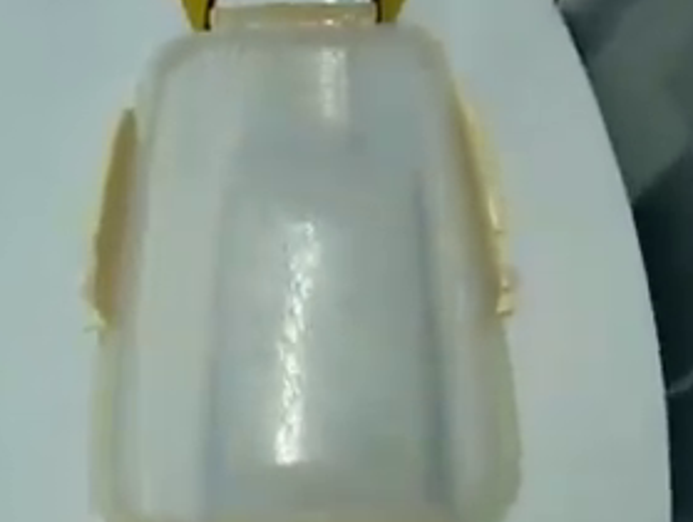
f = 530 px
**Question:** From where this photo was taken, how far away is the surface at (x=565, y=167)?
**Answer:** The camera is separated from the surface at (x=565, y=167) by 30.7 cm.

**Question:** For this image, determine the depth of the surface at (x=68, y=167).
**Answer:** From the lens, the surface at (x=68, y=167) is about 30.9 cm away.

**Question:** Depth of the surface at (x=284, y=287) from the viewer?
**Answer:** The surface at (x=284, y=287) has a depth from the camera of 19.3 cm.

